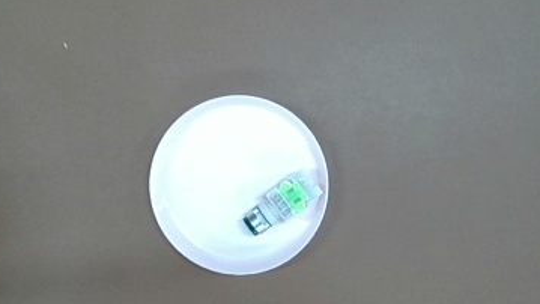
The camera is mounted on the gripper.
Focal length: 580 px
The real width of the pink plate at column 221, row 158 is roughly 0.19 m.
The z-distance from the camera to the pink plate at column 221, row 158 is 0.61 m.
